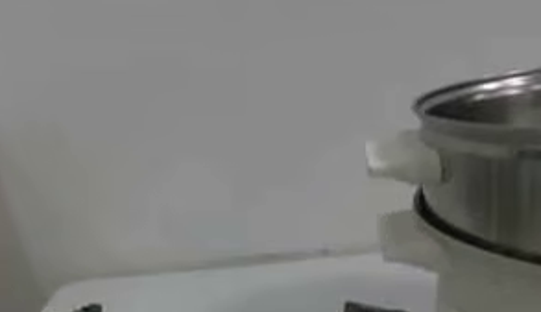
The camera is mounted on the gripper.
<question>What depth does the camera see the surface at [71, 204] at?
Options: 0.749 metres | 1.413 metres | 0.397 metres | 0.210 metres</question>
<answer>0.749 metres</answer>
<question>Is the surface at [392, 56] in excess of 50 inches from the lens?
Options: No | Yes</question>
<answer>No</answer>
